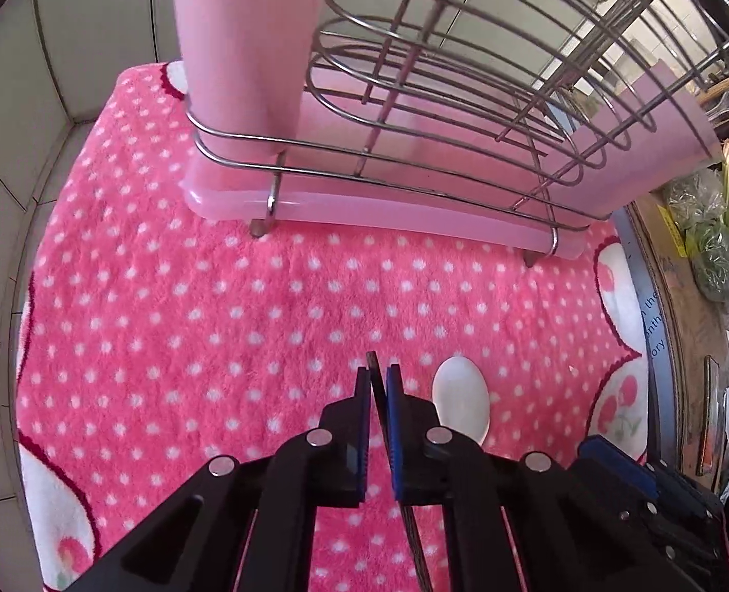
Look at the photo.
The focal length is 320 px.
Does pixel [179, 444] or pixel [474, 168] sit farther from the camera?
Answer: pixel [474, 168]
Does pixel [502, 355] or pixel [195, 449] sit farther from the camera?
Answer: pixel [502, 355]
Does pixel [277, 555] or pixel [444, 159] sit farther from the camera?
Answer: pixel [444, 159]
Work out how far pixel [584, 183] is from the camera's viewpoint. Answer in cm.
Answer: 15
